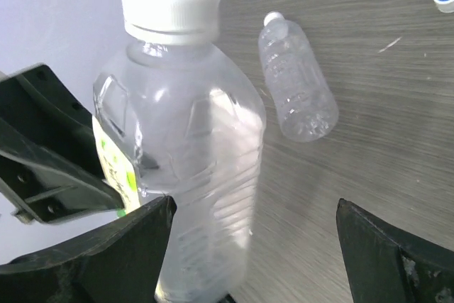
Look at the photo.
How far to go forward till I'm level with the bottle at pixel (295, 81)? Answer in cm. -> 19.8 cm.
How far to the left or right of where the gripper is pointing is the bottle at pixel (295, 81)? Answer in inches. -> Right: 1.6 in.
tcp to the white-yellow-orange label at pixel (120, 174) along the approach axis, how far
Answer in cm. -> 2.1 cm.
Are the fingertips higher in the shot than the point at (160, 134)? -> No.
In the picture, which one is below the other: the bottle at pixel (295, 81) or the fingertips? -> The fingertips.
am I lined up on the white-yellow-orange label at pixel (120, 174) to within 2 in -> No.
